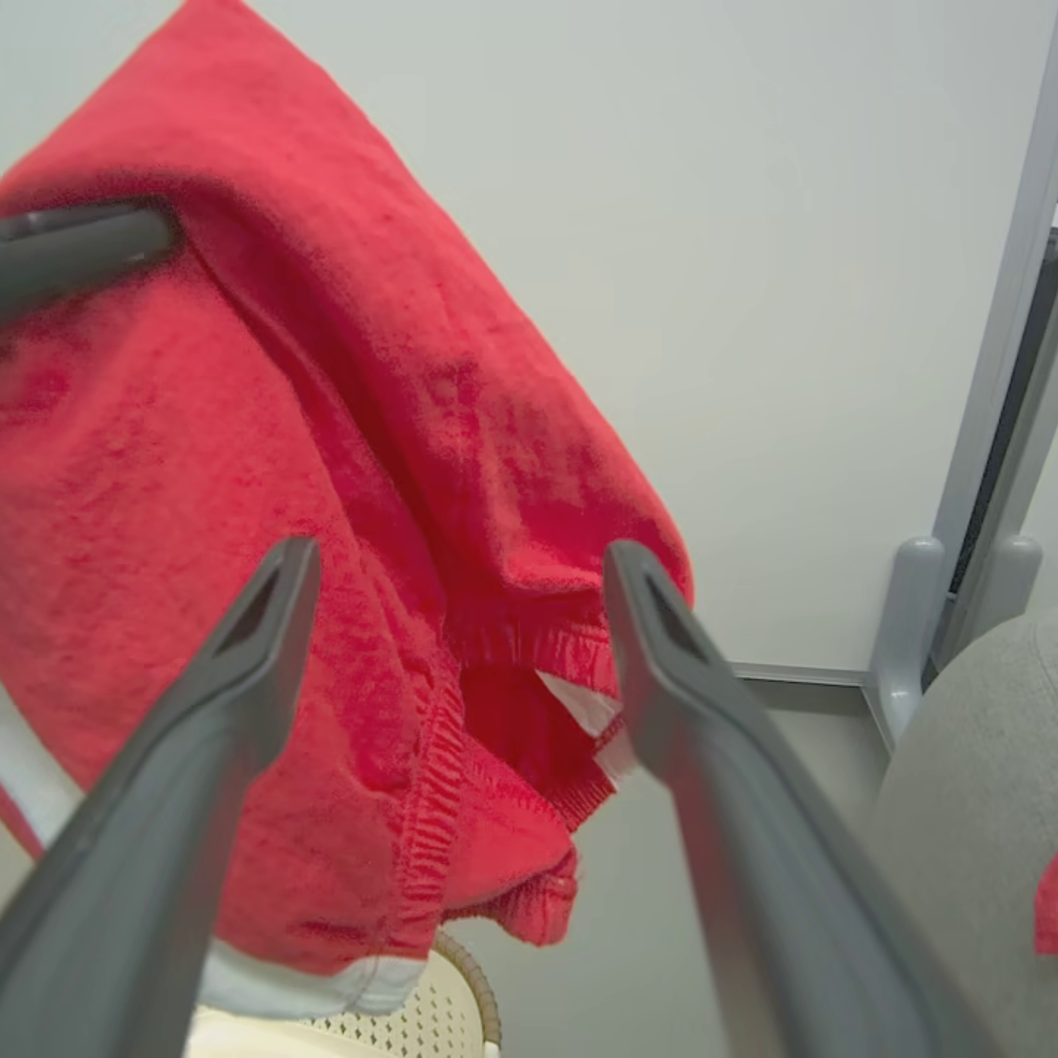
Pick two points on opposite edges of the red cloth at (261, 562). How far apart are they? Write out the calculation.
Physical size ≈ 12.2 cm
Edges: (41, 745), (538, 333)
Size in the image = sqrt((538 - 41)^2 + (745 - 333)^2) = 646 px
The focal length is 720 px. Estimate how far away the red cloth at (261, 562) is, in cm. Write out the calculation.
Distance = focal length * physical size / size in the image = 720 * 12.2 / 646 = 13.6 cm
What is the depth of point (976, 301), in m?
0.547
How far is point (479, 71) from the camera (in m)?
0.542
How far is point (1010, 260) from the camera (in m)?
0.529
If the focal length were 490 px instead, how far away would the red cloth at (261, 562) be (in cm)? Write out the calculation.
Distance = focal length * physical size / size in the image = 490 * 12.2 / 646 = 9.3 cm
